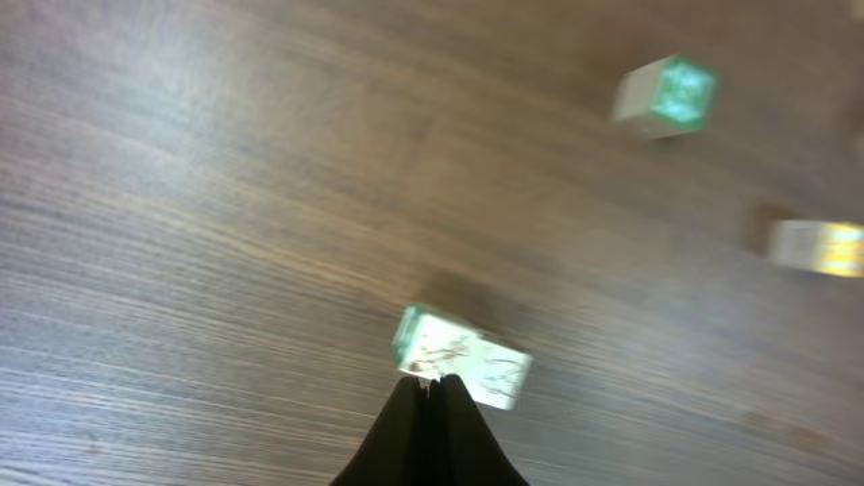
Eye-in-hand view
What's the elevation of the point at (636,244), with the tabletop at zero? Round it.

0 centimetres.

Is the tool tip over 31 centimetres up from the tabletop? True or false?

False.

